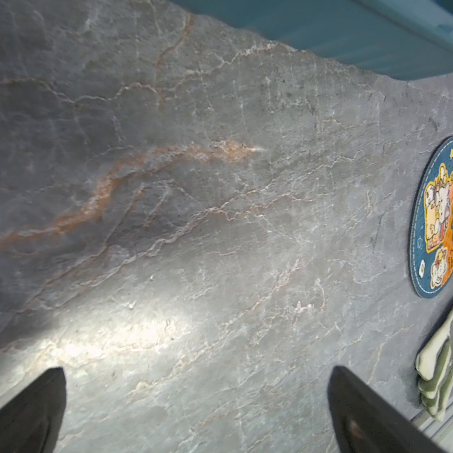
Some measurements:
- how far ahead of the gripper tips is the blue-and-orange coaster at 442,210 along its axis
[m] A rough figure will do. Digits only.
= 0.22
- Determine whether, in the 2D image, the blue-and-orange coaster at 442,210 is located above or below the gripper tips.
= Above
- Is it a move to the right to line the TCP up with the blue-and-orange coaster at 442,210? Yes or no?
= Yes
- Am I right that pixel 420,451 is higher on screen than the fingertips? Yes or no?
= No
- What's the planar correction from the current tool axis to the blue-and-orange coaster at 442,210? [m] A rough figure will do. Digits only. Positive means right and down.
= 0.29, 0.03
